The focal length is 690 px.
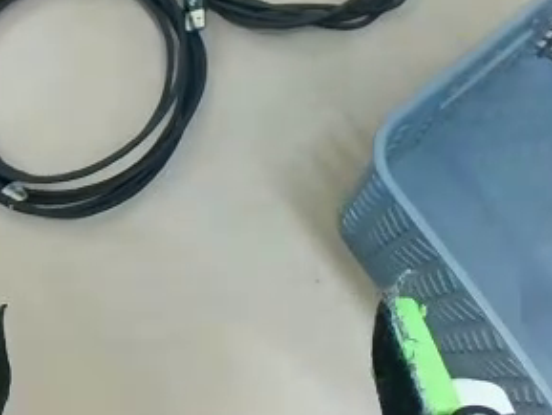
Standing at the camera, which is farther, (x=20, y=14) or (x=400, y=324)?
(x=20, y=14)

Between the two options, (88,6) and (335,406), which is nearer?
(335,406)

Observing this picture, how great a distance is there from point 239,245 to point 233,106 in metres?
0.086

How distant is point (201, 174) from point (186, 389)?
0.125 meters

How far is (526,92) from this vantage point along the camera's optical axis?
1.460ft

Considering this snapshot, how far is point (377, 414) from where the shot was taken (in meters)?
0.390

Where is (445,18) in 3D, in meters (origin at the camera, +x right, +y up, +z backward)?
(0.119, 0.127, -0.454)

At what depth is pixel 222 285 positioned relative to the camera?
0.394m

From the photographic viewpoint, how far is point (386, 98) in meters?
0.435

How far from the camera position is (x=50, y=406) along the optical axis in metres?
0.366

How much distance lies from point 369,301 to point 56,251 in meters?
0.185

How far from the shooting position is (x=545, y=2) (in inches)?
12.66

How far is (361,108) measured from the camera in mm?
431

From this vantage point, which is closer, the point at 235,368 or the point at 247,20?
the point at 235,368

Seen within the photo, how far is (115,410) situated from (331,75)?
0.242m

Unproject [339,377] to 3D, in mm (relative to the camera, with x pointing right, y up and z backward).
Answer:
(37, -99, -392)

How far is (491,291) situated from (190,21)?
24.9 centimetres

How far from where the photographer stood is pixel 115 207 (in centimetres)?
39.5

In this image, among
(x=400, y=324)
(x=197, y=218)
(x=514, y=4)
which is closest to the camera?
(x=400, y=324)

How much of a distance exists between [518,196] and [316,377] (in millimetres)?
172

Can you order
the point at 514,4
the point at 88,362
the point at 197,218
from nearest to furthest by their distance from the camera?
the point at 88,362 → the point at 197,218 → the point at 514,4

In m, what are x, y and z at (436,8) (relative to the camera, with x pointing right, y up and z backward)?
(0.113, 0.134, -0.455)

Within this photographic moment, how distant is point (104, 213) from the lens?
0.393m
